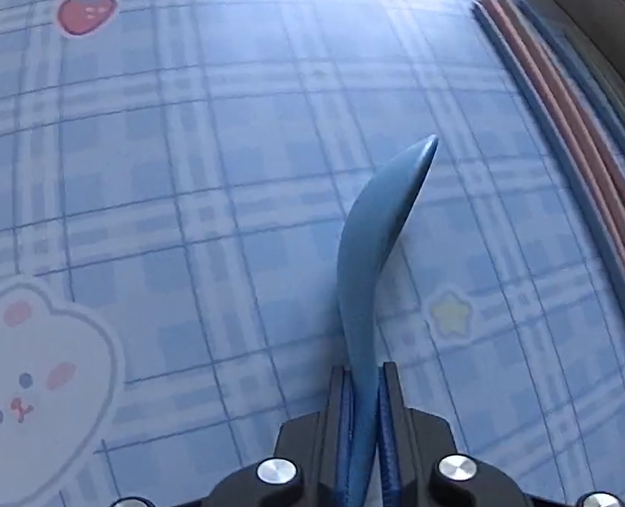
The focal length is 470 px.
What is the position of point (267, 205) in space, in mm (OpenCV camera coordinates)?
(-14, -15, 144)

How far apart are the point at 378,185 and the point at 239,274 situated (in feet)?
0.153

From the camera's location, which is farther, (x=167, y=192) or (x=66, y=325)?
(x=167, y=192)

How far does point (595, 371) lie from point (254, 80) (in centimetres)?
17.1

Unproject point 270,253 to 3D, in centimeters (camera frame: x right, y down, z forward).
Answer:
(-1.3, 0.0, 13.9)

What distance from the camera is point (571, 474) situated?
0.140 meters

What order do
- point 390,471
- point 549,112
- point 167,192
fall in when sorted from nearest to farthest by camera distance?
1. point 390,471
2. point 167,192
3. point 549,112

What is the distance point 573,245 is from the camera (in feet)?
0.581

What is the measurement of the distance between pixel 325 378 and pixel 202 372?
0.113 ft

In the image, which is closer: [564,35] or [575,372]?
[575,372]

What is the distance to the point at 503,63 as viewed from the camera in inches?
8.13

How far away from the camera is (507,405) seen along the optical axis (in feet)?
0.467

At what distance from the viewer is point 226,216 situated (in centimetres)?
13.9

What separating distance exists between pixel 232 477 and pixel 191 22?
15.8 cm

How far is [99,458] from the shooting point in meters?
0.105

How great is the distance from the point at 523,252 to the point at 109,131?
15.4 centimetres

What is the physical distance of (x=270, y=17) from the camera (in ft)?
0.566

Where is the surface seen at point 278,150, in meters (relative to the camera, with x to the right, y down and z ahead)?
(-0.011, -0.034, 0.152)

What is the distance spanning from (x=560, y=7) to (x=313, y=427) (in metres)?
0.310

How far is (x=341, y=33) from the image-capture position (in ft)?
0.591

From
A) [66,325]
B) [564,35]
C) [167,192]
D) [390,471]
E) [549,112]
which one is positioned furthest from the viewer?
[564,35]

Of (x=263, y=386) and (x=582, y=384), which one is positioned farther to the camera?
(x=582, y=384)

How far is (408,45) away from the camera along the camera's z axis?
0.620 ft
